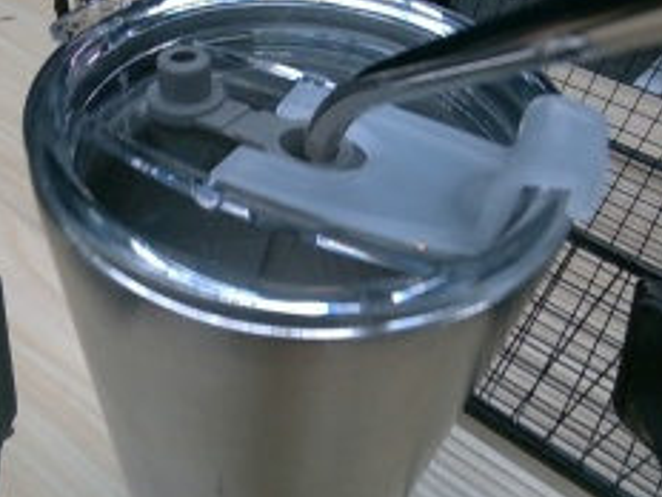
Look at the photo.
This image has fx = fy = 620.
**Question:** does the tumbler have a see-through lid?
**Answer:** yes, the lid is clear.

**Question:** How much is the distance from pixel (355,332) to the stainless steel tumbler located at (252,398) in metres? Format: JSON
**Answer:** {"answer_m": 0.022}

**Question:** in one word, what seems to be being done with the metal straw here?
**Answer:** inserting

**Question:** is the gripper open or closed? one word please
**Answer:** open

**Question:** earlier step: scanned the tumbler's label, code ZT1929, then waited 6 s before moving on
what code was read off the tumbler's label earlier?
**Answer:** ZT1929

